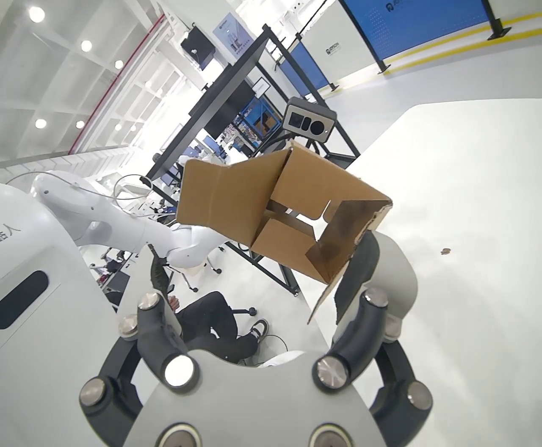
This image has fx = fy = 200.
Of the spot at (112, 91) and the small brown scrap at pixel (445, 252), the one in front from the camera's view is the small brown scrap at pixel (445, 252).
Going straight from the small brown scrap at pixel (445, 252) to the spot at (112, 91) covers 575 cm.
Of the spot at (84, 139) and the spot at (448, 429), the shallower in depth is the spot at (448, 429).
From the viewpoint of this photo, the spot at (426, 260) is 32 cm away.
